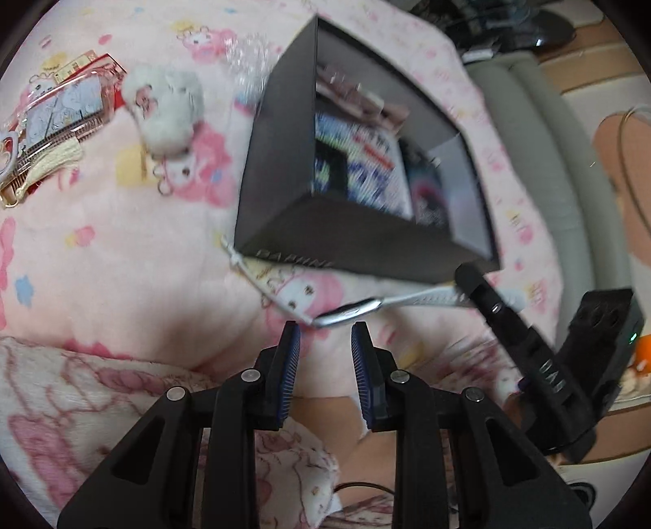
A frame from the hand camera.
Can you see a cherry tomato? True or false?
False
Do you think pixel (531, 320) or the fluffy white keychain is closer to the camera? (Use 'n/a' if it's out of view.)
The fluffy white keychain
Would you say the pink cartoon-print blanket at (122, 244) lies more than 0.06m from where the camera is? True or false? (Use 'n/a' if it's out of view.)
True
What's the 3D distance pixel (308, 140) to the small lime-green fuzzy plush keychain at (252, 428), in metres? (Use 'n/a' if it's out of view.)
n/a
